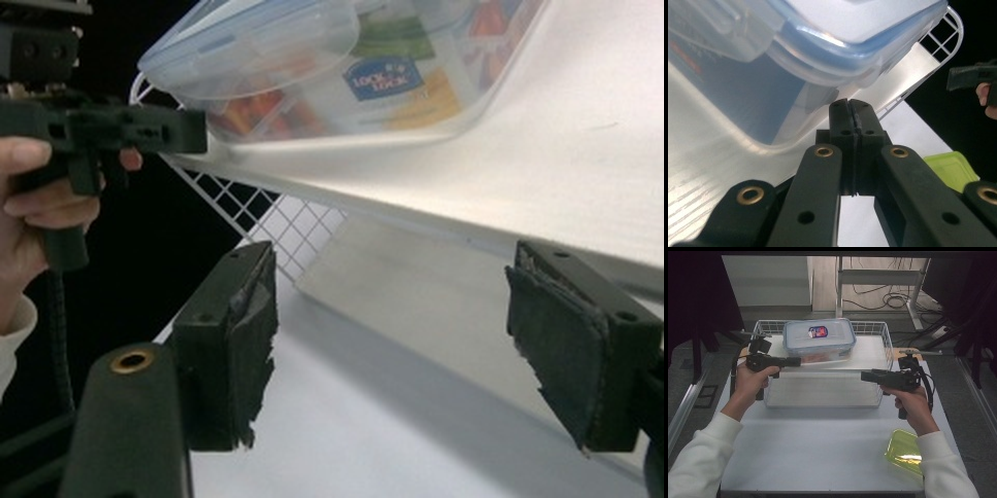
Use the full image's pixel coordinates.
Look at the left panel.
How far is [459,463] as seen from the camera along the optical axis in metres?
0.29

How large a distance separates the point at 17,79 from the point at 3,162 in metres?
0.05

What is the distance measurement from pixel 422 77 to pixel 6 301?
32.9 cm

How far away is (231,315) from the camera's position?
0.07 meters

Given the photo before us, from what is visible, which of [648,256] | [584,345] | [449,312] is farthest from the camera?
[449,312]

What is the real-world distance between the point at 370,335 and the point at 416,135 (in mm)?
247

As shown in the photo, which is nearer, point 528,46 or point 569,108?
point 569,108

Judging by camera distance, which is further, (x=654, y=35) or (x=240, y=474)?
(x=240, y=474)

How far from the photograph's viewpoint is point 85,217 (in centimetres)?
31.7

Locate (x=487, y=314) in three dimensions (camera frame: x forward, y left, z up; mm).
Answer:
(333, -116, -49)

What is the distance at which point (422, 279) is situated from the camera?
1.278 feet

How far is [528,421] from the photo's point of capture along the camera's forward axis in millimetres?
281

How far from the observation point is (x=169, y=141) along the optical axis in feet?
0.86

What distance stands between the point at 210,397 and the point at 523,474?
261 mm

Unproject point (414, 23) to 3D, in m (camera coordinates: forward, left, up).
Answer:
(0.150, -0.028, 0.076)

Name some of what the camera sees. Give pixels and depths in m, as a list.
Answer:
- board (643, 156): 0.122 m
- wall (416, 300): 0.381 m

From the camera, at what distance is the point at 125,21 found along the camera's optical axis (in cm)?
101.2

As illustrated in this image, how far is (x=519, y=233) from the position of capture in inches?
4.47
